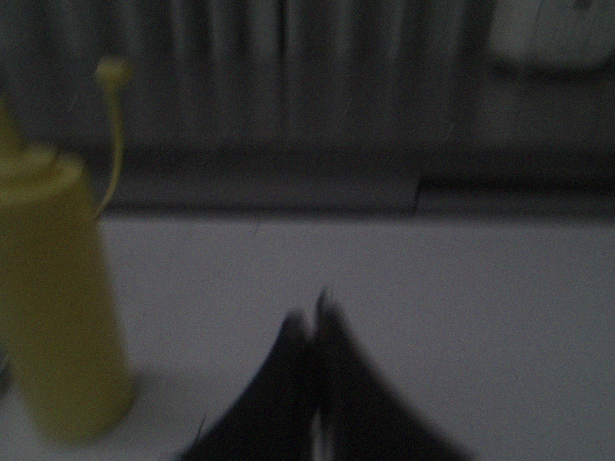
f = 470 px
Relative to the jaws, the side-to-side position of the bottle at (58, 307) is 5.1 inches to the left.
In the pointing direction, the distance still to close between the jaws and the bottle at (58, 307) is 4.5 inches.
